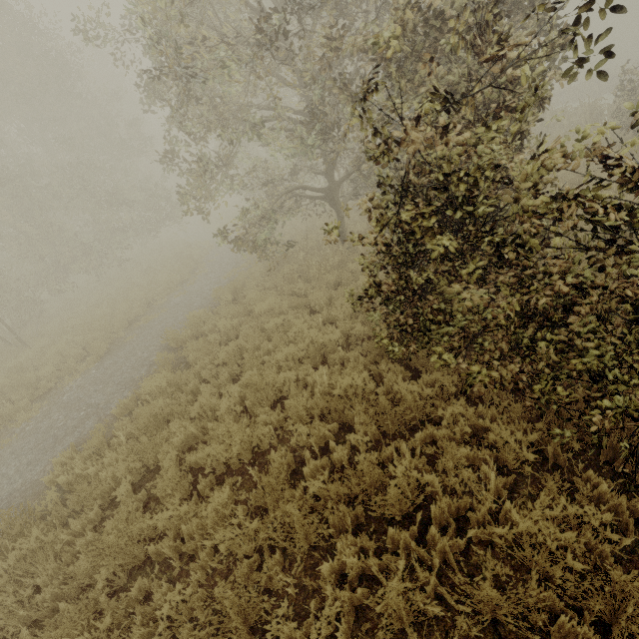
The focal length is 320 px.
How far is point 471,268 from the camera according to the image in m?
2.69

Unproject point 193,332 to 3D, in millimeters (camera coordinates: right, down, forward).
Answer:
(-3842, 410, 9719)

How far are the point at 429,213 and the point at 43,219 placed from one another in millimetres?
21634

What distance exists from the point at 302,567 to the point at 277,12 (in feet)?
27.8

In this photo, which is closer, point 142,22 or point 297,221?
point 142,22

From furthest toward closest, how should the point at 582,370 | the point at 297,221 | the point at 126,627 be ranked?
the point at 297,221
the point at 126,627
the point at 582,370

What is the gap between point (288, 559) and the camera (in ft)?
12.3

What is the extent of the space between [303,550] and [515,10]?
9322 mm

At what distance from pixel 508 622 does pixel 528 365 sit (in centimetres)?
228

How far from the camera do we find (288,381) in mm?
6227

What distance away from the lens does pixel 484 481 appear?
383cm

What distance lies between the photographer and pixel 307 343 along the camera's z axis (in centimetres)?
705

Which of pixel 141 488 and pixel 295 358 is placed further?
pixel 295 358

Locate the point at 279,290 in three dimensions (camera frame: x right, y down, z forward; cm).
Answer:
(-138, -100, 1088)

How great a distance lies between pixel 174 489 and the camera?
4.62m

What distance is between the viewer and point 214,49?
6348mm

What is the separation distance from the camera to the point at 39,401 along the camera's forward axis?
905 centimetres

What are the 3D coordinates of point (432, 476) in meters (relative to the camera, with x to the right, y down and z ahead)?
(1.31, 1.81, 3.68)

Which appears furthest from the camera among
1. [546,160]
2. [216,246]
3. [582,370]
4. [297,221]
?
[216,246]

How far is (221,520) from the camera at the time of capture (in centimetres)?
419

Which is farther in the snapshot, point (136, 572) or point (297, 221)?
point (297, 221)
